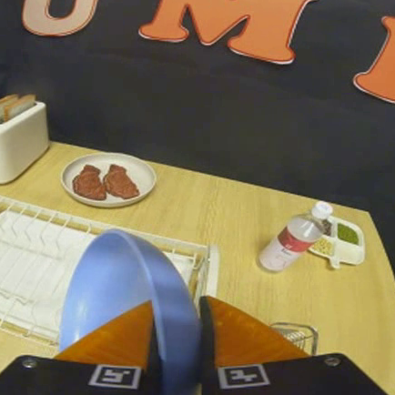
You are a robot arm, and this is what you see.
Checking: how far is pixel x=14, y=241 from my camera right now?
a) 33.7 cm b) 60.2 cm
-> a
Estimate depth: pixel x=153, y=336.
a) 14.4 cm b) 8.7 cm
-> b
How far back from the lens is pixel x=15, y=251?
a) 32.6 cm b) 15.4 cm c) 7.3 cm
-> a
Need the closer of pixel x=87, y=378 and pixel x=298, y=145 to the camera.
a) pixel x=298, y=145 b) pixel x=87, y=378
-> b
